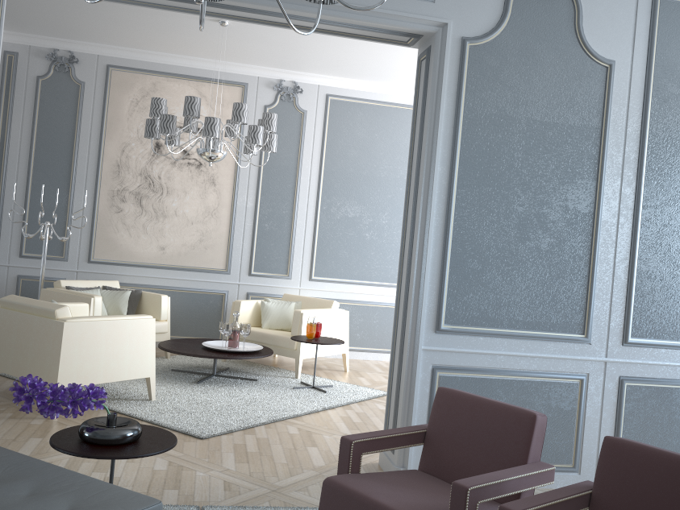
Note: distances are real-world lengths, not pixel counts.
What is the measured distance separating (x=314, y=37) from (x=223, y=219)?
2.05m

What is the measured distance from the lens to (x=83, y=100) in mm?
6607

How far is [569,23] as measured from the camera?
11.6 feet

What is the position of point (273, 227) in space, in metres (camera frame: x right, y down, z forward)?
(-0.65, -0.27, 6.94)

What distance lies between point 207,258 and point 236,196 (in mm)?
652

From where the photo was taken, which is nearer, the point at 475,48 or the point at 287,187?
the point at 475,48

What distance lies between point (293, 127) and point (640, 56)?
390 cm

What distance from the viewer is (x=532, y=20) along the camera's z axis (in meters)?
3.49

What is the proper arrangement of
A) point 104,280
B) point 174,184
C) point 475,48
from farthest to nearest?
point 174,184, point 104,280, point 475,48

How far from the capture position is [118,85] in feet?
21.8

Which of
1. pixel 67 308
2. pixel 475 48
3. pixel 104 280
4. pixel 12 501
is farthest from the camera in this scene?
pixel 104 280

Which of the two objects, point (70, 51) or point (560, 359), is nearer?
point (560, 359)

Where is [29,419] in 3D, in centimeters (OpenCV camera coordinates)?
(-172, 91, 404)

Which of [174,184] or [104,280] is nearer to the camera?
[104,280]

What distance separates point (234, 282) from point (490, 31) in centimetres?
409

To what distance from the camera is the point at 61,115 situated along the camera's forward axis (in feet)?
21.6

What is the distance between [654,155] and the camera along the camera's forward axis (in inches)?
143

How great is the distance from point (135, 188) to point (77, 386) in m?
4.54

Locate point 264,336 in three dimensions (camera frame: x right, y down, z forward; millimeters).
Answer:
(-626, 680, 6020)

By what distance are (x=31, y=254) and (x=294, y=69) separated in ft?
9.70

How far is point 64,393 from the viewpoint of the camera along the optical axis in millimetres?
2387

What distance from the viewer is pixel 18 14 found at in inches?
230

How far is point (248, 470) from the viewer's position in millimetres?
3475
